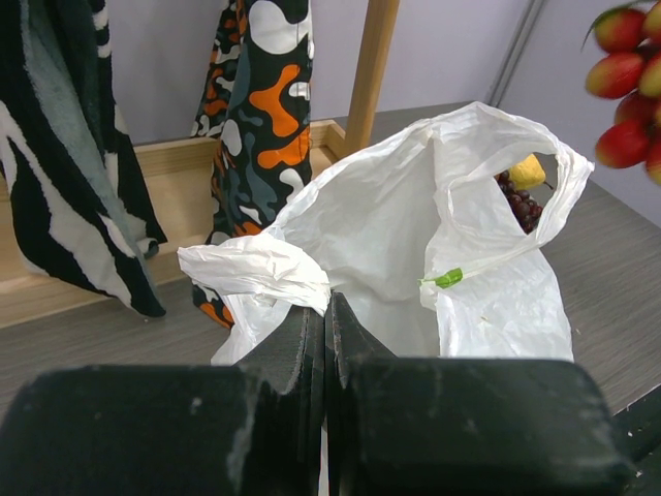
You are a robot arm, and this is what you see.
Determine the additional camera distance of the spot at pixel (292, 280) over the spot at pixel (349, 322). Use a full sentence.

The depth of the spot at pixel (292, 280) exceeds that of the spot at pixel (349, 322) by 0.028 m.

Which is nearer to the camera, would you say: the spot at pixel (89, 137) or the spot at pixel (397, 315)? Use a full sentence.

Of the spot at pixel (89, 137) and the spot at pixel (397, 315), the shallower in depth is the spot at pixel (89, 137).

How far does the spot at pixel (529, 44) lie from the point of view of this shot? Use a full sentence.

The depth of the spot at pixel (529, 44) is 0.914 m.

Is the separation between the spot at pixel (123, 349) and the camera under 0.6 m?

Yes

